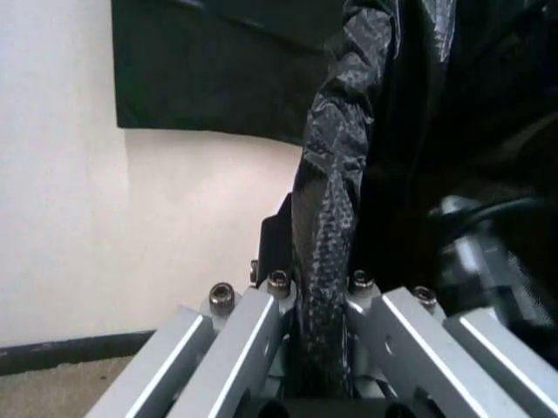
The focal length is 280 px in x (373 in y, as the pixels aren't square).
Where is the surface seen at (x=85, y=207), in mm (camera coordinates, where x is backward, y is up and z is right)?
(-418, 5, -284)

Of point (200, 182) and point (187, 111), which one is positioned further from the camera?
point (200, 182)

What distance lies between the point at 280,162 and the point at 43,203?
352mm

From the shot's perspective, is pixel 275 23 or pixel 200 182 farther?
pixel 200 182

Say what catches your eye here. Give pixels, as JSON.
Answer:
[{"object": "black film", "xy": [327, 262]}]

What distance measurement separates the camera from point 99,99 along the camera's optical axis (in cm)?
35.7

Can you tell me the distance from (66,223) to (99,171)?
0.087 metres

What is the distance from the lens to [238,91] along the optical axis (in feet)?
1.252

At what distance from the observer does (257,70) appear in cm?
37.6

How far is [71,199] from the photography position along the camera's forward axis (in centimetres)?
40.6

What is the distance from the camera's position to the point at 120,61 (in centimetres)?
31.2

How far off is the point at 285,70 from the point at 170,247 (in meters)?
0.300

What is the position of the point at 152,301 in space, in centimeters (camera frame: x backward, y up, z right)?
(-54.8, -13.0, -24.2)

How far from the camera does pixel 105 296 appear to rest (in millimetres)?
507

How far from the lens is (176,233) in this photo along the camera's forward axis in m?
0.490

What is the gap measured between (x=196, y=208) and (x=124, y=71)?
0.660 ft

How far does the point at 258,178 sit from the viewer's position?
0.489m

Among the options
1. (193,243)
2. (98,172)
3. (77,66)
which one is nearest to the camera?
(77,66)
